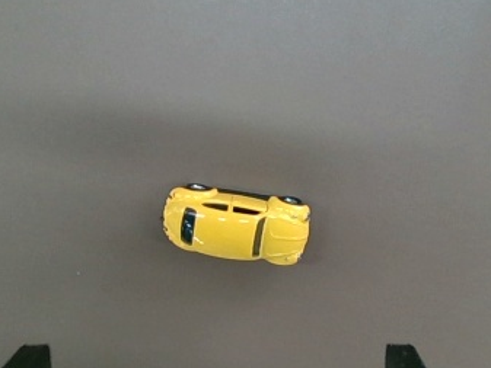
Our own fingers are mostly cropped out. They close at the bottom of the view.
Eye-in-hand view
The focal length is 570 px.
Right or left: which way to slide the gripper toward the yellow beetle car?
Left.
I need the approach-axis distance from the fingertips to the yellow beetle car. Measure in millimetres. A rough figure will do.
Around 220 mm.
